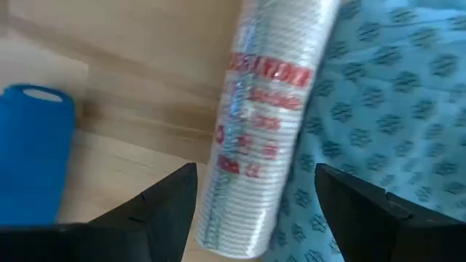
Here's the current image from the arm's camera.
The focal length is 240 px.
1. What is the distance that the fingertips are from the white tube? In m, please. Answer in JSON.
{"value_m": 0.028}
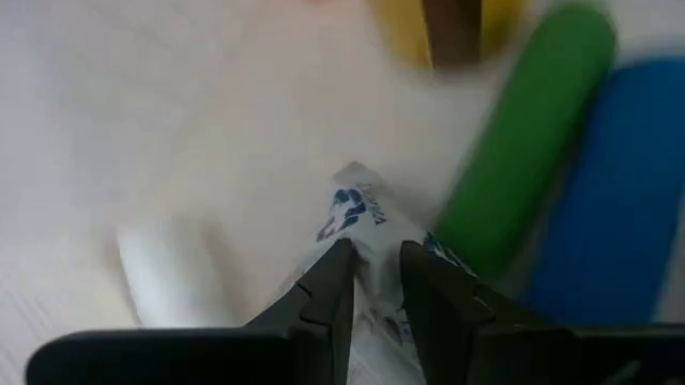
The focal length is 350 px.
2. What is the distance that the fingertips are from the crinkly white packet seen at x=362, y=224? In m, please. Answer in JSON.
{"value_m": 0.012}
